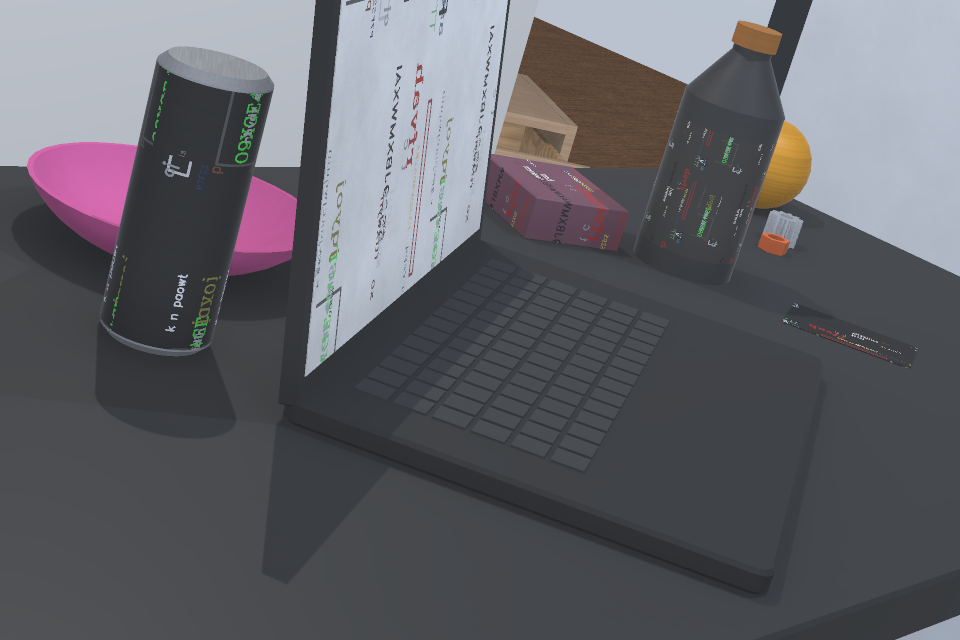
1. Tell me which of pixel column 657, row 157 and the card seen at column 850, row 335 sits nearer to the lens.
The card seen at column 850, row 335, I think.
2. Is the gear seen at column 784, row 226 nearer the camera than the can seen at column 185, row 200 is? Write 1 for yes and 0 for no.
0
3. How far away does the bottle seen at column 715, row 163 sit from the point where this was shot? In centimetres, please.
Its depth is about 116.0 centimetres.
